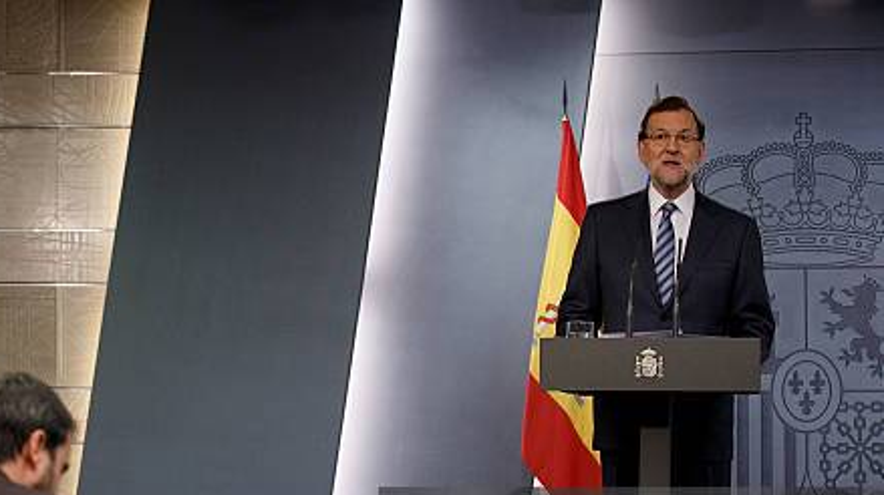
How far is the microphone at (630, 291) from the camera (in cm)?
1026.6
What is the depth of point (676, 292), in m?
10.21
